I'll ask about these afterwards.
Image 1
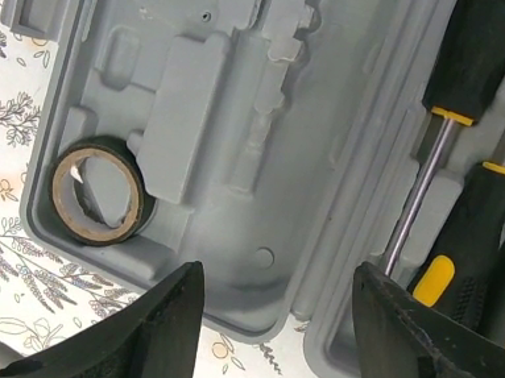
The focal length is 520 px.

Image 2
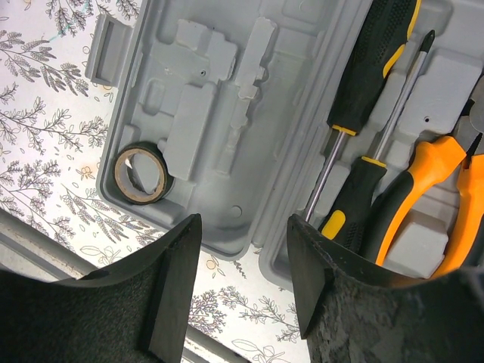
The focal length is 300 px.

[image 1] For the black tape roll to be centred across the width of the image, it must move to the right.
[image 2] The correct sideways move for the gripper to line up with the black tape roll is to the left.
